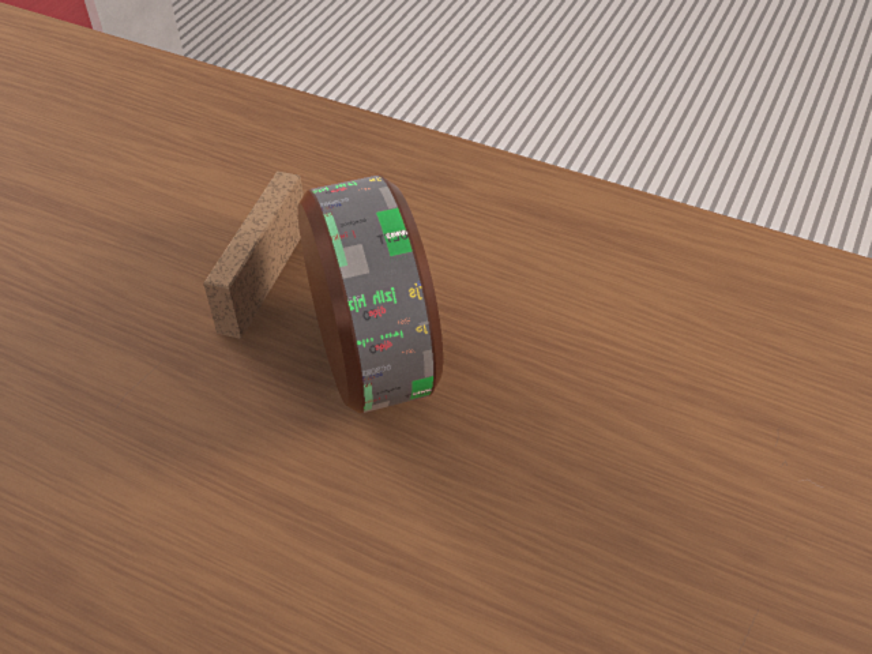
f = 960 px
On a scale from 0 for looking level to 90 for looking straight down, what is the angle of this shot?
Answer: 48°
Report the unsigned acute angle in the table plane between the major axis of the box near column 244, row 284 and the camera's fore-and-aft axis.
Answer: 18°
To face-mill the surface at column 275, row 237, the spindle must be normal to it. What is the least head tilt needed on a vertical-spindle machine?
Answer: 90°
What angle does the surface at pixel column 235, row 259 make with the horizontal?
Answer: 1°
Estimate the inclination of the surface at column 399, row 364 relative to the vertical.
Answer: 10°
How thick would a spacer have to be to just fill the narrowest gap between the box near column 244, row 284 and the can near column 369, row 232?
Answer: 2.3cm
